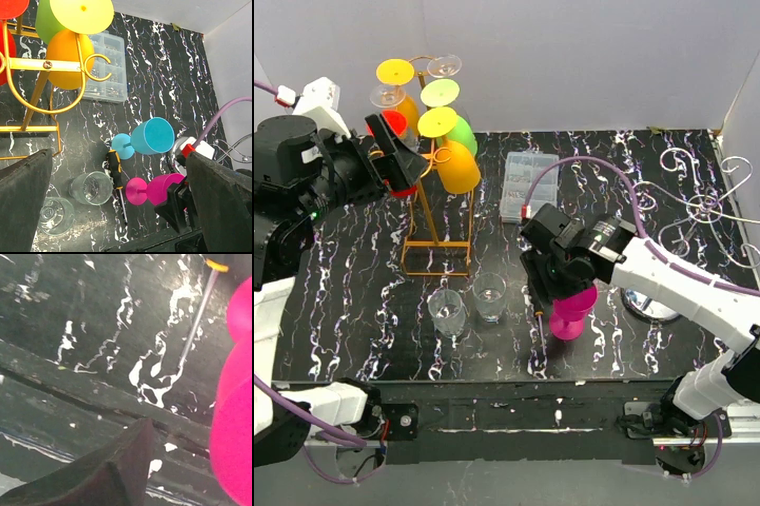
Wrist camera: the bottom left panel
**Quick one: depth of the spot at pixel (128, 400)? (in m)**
The spot at pixel (128, 400) sits about 0.343 meters away.

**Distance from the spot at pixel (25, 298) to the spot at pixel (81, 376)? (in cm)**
Approximately 7.9 centimeters.

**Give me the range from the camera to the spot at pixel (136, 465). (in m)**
About 0.117 meters.

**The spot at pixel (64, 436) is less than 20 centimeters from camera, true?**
No

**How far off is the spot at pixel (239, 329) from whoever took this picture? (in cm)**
I'd estimate 27.4 centimeters.

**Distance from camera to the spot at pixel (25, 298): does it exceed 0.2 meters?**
Yes

